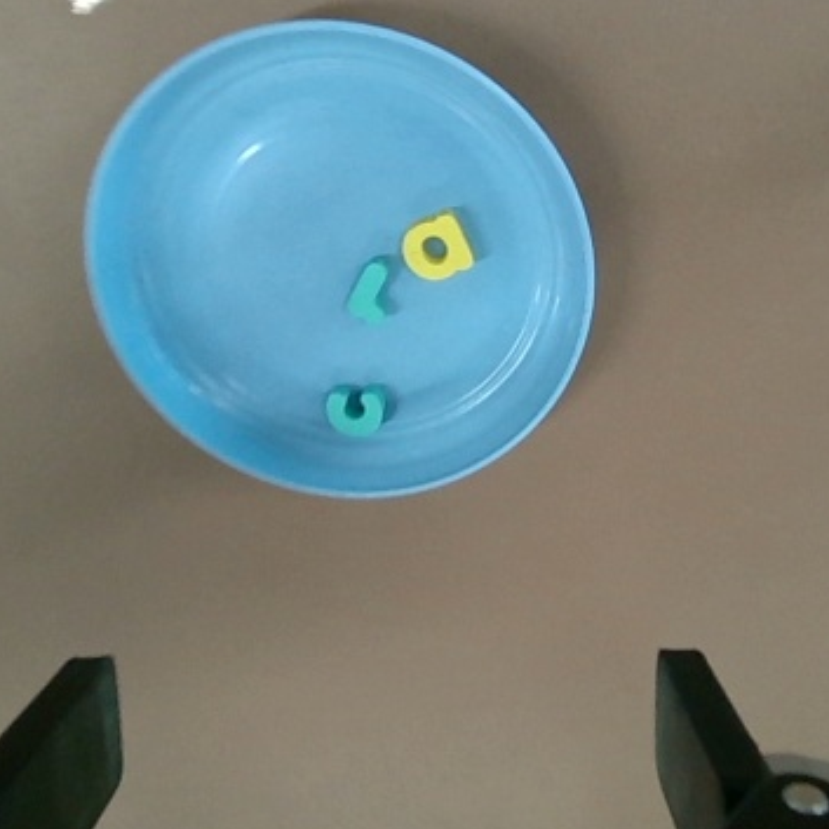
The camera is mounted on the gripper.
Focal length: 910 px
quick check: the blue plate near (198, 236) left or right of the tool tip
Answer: left
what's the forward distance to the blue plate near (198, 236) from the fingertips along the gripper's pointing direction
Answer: 208 millimetres
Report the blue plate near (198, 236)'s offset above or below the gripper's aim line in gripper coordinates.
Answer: 82 millimetres up
